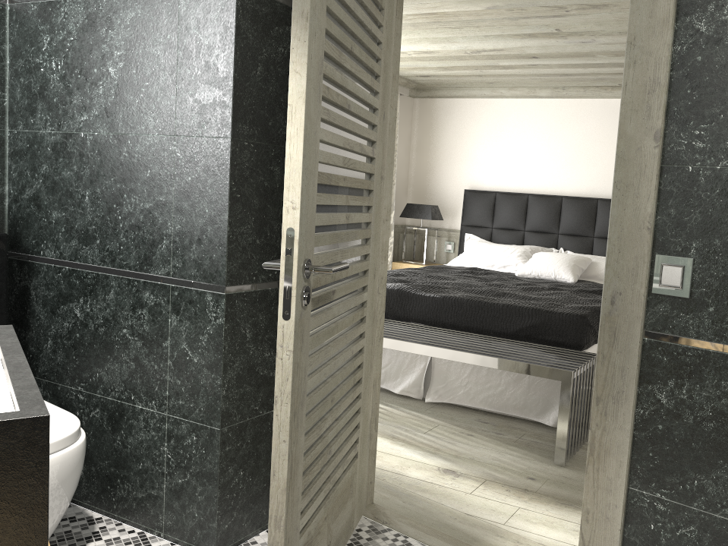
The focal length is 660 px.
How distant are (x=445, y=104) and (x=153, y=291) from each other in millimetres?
5754

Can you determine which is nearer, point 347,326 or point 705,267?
point 705,267

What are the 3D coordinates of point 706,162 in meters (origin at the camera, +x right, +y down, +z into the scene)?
(1.07, -0.35, 1.94)

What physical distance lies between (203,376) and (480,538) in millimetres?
1365

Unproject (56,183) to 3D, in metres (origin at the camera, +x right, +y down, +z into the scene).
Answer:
(-1.30, -0.39, 3.12)

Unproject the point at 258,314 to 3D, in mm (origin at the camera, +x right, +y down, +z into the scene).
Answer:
(-414, 167, 2761)

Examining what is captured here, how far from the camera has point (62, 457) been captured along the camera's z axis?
2503 mm

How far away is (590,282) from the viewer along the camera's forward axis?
6083 mm

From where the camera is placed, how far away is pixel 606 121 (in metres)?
6.79

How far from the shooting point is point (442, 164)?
26.0ft

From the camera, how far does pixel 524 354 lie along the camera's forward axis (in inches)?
157

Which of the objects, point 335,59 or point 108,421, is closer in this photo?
point 335,59

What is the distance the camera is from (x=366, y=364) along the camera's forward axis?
2.90 metres

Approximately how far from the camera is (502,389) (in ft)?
14.7

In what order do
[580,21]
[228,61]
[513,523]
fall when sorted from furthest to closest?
[580,21] > [513,523] > [228,61]

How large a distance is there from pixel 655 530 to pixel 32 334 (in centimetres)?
278

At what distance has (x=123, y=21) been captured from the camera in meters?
2.82

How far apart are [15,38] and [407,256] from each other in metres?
5.54

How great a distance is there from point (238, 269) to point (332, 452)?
0.77m

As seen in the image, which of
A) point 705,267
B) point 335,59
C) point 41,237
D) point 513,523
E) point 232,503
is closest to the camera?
point 705,267

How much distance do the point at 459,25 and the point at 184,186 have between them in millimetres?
3078

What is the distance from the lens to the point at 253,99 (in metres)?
2.61

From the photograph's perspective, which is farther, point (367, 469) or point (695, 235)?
point (367, 469)
